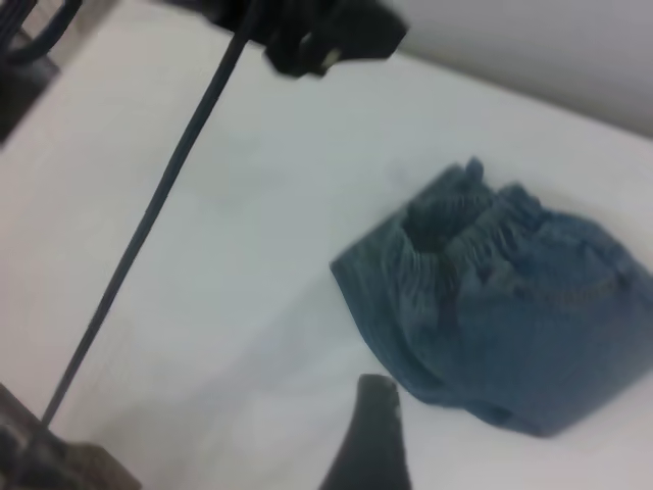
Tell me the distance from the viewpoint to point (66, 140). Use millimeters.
920 millimeters
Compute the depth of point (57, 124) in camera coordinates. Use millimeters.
941 millimeters
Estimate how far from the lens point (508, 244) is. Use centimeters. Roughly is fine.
61 centimeters
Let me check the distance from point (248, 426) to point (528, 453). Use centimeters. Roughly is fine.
28 centimeters
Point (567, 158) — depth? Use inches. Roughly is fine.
27 inches
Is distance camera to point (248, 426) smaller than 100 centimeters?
Yes
